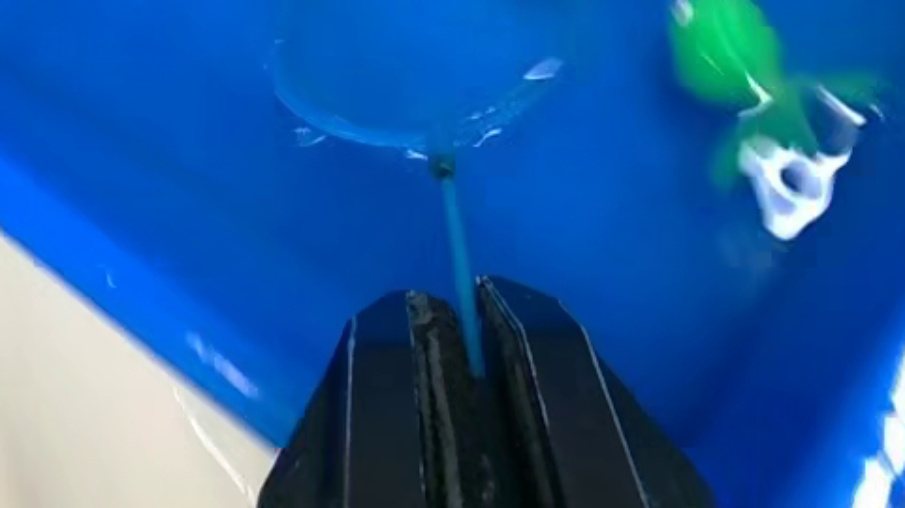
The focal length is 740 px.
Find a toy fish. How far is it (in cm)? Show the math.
Position in the image: (727, 49)
Opposite edges: (751, 3), (806, 155)
Size in pixels = √((806 − 751)² + (155 − 3)²) = 162 px
Physical size ≈ 2.8 cm
Depth = focal length × physical size ÷ size in pixels = 740 × 2.8 ÷ 162 = 12.8 cm
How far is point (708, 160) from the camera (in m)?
0.13
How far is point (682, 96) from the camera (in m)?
0.13
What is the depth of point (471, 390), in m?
0.07
